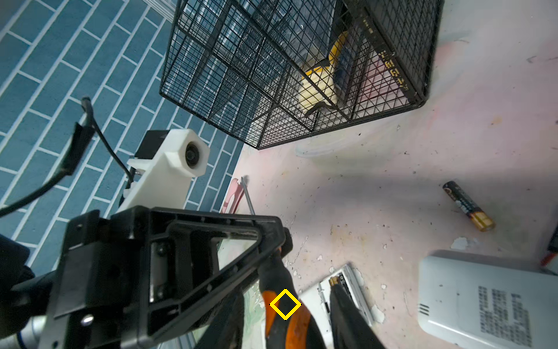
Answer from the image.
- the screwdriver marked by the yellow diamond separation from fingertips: 0.7cm
